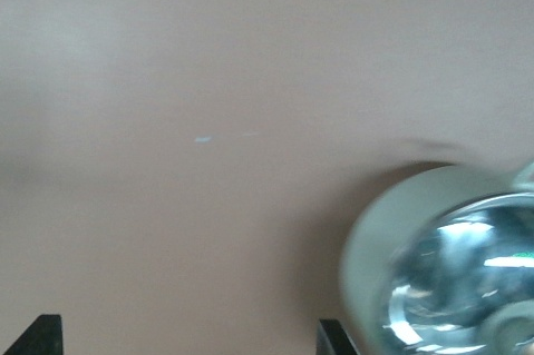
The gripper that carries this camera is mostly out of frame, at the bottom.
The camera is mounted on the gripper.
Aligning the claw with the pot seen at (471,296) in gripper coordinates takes 25.7 cm right and 7.5 cm down.
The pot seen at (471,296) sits 36.6 cm from the gripper's fingertips.
